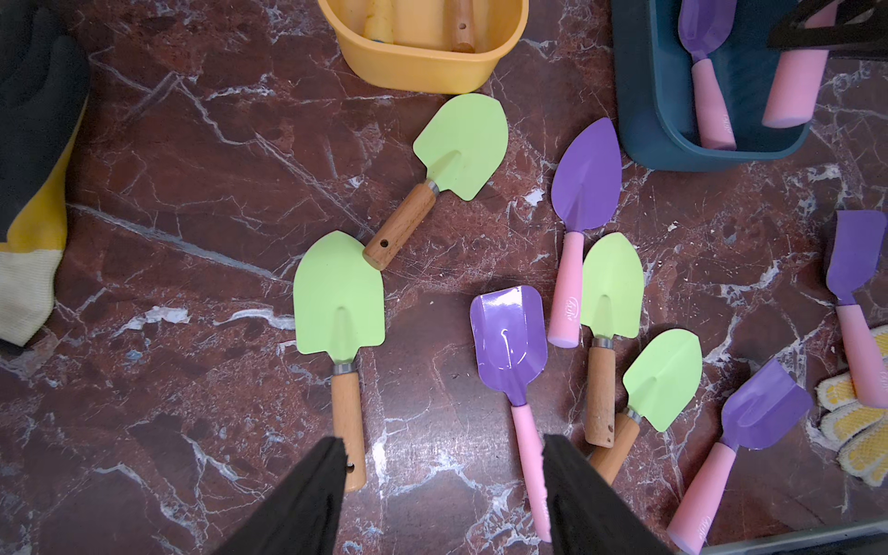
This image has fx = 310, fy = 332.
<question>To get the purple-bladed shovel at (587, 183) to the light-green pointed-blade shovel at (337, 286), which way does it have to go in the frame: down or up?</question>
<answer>down</answer>
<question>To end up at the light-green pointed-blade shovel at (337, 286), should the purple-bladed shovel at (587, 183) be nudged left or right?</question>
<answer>left</answer>
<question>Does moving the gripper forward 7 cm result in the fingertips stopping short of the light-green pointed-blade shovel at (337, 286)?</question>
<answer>yes</answer>
